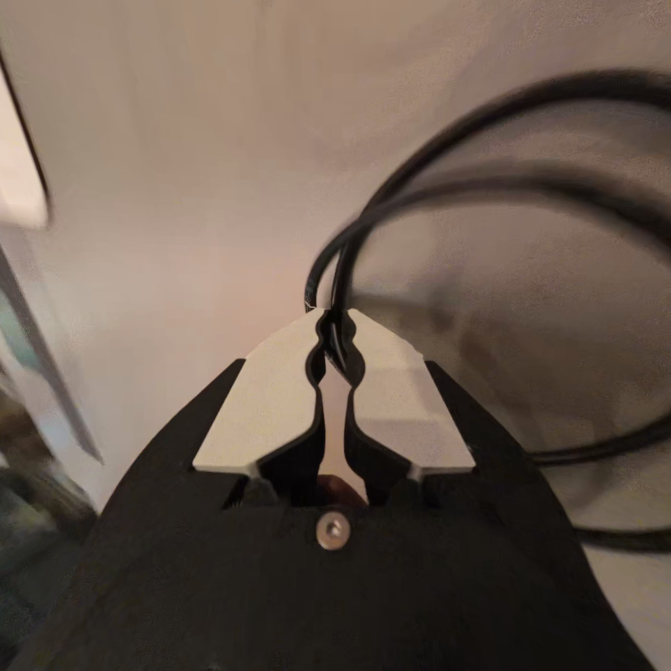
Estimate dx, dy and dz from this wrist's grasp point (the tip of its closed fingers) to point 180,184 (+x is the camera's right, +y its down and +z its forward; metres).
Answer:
(-0.087, -0.075, 0.015)

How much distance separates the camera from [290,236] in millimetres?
143

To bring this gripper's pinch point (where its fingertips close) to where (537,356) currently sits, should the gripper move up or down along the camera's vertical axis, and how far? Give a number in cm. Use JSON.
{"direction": "down", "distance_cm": 1.9}

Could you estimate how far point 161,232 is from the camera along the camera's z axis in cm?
17.9

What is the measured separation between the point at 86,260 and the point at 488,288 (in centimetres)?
28.9

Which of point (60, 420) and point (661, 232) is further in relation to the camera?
point (60, 420)

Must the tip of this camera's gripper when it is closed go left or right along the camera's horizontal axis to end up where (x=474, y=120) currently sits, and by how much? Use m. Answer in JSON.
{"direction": "right", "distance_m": 0.047}

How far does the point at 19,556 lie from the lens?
12.471ft

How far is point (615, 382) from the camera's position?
108 mm

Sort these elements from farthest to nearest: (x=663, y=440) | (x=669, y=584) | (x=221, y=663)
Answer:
(x=669, y=584) > (x=663, y=440) > (x=221, y=663)

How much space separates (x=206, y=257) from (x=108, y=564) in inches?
6.13

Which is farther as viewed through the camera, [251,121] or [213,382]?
[251,121]

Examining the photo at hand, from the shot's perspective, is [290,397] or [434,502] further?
[290,397]

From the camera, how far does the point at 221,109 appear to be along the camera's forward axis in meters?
0.132

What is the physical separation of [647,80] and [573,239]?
0.139 feet

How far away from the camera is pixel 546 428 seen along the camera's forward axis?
0.413ft

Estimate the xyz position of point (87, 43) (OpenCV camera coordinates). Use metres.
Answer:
(-0.130, -0.152, 0.147)

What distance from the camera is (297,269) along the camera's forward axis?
148 mm

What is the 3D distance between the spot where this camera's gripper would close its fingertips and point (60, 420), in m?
0.516

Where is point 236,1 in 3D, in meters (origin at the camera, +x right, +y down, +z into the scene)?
(-0.039, -0.133, 0.112)

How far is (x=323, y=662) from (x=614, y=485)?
0.499 feet

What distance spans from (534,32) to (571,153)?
36 millimetres

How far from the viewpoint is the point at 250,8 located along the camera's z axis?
0.364 feet

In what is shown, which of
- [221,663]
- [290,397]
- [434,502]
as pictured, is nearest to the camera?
[221,663]

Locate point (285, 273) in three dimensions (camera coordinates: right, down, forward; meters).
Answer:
(-0.027, -0.034, 0.152)

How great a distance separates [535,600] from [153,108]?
22.5cm

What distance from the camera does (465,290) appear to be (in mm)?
118
